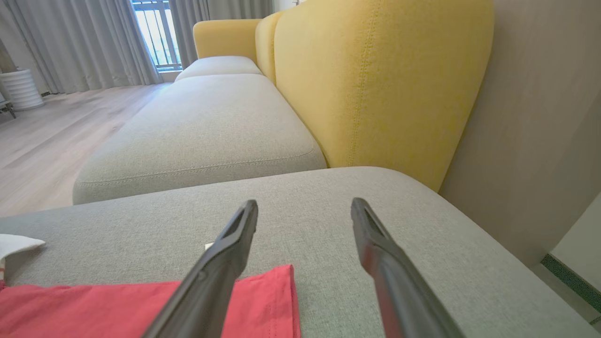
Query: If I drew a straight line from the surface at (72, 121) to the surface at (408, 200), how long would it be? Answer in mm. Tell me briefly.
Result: Around 2628 mm, point to point.
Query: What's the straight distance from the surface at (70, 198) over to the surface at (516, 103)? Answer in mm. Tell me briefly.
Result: About 1530 mm apart.
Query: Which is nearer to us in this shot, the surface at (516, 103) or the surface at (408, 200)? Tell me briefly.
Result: The surface at (408, 200), I think.
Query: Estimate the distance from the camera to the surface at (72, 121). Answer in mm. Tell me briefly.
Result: Roughly 1851 mm.
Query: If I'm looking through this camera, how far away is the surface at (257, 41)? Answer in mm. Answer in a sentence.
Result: The camera is 2084 mm from the surface at (257, 41).
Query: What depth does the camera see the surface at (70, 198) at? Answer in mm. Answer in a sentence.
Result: That's 965 mm.
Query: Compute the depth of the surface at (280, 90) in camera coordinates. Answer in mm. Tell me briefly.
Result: Around 1224 mm.
